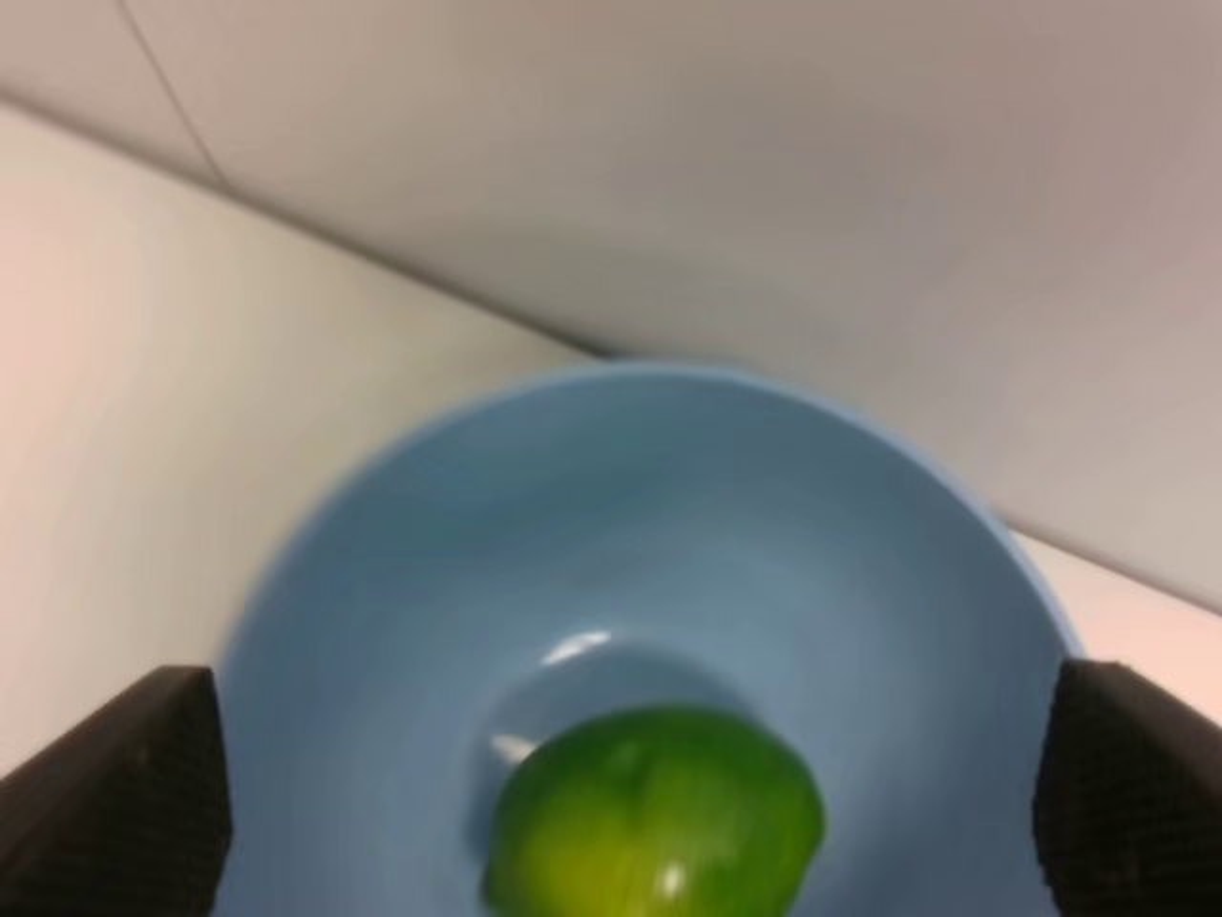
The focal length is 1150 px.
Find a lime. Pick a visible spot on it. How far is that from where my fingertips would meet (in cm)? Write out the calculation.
Where the fingertips would meet: at (651, 761), depth ≈ 12.0 cm
Lime: at (653, 812), depth ≈ 24.8 cm
Forward = object depth − fingertip depth = 24.8 − 12.0 = 12.8 cm
Right of the fingertips ≈ 0.5 cm
Down from the fingertips ≈ 4.4 cm
Distance = √(forward² + right² + down²) = √(12.8² + 0.5² + 4.4²) = 13.5 cm
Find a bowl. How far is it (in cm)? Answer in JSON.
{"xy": [382, 574], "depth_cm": 29.7}
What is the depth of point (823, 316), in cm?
27.5
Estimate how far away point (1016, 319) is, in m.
0.24
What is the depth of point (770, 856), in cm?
25.4
